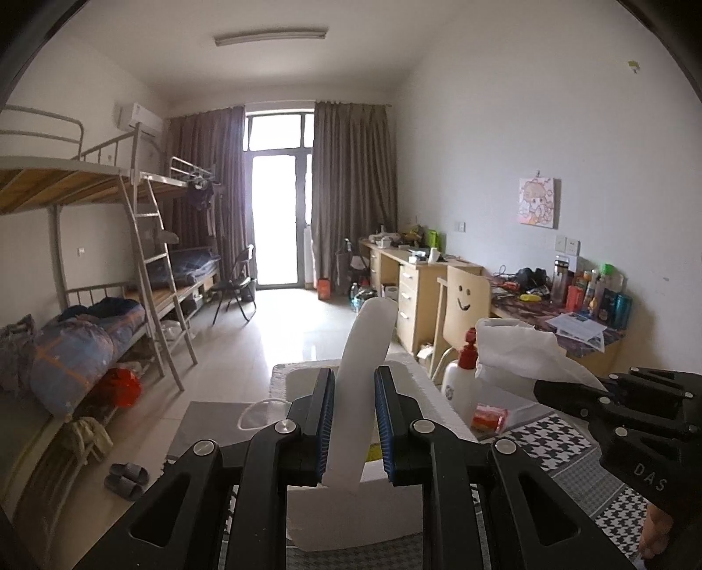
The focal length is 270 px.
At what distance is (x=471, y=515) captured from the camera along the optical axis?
0.042 metres

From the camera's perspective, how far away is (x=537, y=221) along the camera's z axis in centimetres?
125.7

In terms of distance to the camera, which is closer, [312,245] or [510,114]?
[510,114]

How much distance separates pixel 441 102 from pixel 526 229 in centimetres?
165.8

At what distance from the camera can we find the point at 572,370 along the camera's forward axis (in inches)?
4.37

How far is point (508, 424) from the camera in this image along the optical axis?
1.281ft

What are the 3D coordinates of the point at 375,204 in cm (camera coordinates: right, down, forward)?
(30.1, -139.7, 353.5)

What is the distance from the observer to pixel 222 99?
260.2cm

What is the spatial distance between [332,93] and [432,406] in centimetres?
406.6

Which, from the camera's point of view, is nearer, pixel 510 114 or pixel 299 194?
pixel 510 114

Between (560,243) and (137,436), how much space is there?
254.3 cm

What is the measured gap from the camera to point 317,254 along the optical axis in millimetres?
3548

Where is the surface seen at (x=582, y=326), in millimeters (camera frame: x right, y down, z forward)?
(885, 82, 765)

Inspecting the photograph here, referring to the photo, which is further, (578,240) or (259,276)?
(259,276)

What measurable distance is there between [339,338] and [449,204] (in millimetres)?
1592

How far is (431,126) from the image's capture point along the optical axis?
2289mm

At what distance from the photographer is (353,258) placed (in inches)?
123.58
